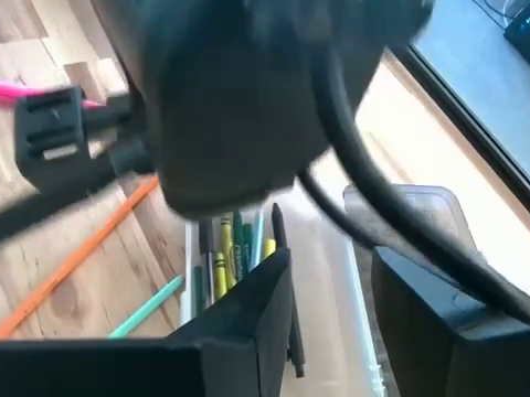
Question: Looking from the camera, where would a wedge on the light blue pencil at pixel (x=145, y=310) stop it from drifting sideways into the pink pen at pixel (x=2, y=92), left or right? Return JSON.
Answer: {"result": "left"}

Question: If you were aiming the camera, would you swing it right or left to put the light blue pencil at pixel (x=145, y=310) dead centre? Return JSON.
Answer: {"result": "left"}

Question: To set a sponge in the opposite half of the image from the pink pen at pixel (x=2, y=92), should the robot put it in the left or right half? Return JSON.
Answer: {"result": "right"}

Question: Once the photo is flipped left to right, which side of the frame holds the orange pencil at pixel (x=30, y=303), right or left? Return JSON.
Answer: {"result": "right"}

